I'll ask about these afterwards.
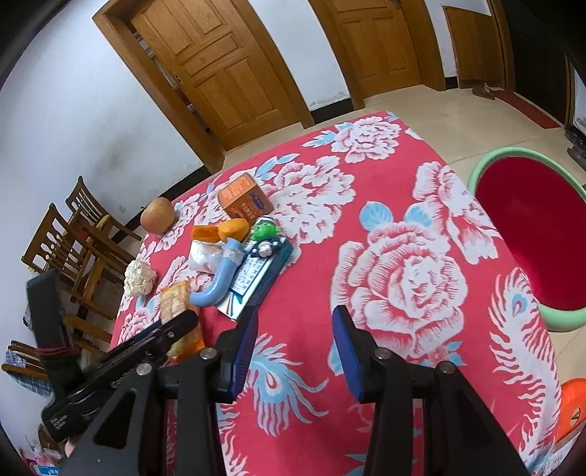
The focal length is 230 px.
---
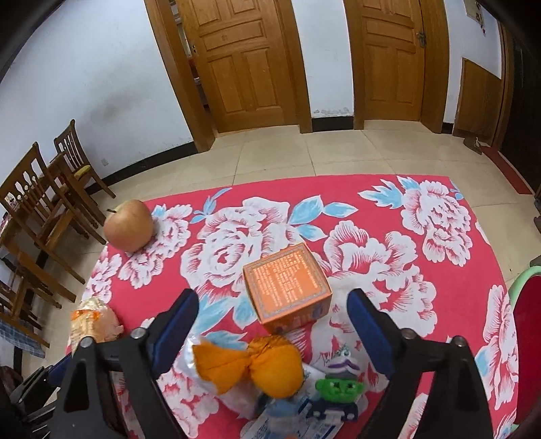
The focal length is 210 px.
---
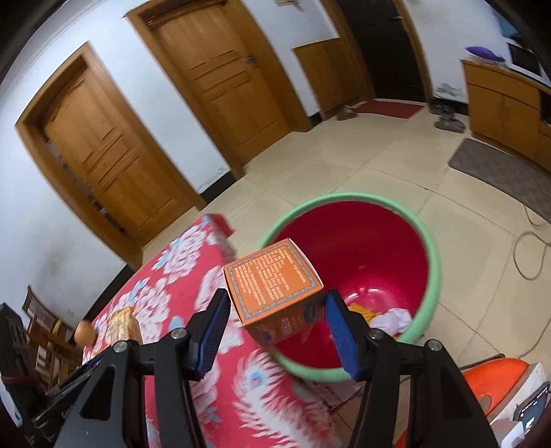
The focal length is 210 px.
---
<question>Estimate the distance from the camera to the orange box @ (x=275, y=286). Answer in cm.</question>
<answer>11.3 cm from the camera.</answer>
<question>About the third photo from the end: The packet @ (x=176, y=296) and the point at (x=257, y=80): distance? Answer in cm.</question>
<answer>About 188.2 cm apart.</answer>
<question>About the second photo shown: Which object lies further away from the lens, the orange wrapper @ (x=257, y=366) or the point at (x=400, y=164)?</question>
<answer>The point at (x=400, y=164) is the more distant one.</answer>
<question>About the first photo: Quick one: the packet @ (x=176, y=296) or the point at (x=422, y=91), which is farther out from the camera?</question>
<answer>The point at (x=422, y=91), by depth.</answer>
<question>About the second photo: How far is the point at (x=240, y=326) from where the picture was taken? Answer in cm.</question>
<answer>Looks like 15.8 cm.</answer>
